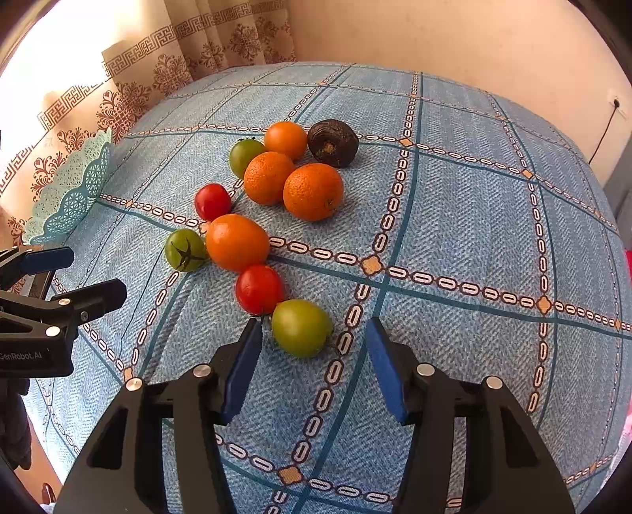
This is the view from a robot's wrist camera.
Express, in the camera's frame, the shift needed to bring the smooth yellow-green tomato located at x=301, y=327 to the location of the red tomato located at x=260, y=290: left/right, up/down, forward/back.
left: 0.022m, up: 0.015m, forward: 0.015m
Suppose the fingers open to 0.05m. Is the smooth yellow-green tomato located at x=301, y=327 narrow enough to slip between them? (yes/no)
yes
